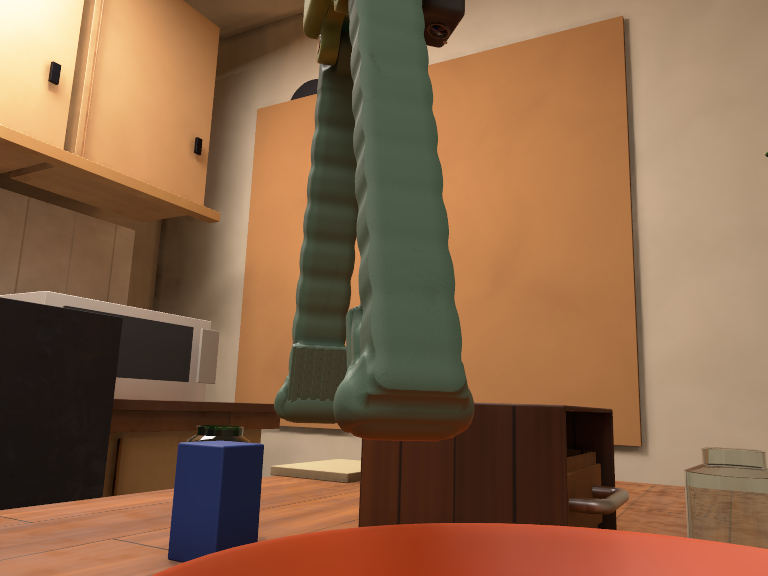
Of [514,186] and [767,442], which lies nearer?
[767,442]

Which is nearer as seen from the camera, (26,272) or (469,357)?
(469,357)

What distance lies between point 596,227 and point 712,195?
1.171 feet

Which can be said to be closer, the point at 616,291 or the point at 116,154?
the point at 616,291

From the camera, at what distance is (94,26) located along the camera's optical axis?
2.207 metres

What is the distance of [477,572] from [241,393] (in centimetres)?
252.9

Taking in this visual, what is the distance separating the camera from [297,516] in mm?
696

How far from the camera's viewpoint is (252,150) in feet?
9.718

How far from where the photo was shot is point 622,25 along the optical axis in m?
2.173

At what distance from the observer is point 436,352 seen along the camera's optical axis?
18.4 centimetres

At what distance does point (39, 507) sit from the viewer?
2.285ft

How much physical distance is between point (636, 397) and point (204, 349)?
4.605 feet

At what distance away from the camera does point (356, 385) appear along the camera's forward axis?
180 mm

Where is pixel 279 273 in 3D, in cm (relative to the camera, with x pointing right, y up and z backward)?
(-45.7, 6.3, -271.9)

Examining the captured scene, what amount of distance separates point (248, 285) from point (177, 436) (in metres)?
0.969

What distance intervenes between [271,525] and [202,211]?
6.738 feet

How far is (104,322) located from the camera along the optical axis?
1.576 meters

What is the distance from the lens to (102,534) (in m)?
0.571

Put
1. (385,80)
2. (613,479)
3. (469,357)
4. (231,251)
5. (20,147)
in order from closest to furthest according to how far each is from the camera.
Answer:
(385,80) < (613,479) < (20,147) < (469,357) < (231,251)

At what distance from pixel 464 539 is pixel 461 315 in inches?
78.53

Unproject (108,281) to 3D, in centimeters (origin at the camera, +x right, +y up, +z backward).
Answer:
(-120.3, 2.8, -271.3)

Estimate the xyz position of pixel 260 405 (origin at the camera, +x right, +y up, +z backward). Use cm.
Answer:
(-42.8, -40.7, -215.3)

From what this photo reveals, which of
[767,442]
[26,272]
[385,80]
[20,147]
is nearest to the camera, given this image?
[385,80]
